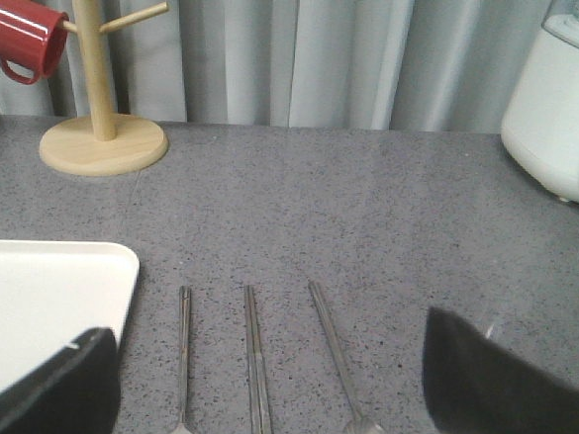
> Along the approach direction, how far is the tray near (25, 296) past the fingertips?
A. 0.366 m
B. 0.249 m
B. 0.249 m
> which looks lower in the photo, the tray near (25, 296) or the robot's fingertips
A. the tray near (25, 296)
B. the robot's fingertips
B. the robot's fingertips
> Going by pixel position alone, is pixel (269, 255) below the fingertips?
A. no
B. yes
A. no
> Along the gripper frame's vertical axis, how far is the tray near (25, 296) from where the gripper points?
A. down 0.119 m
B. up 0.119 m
A. down 0.119 m
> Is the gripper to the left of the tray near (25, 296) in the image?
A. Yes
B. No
B. No
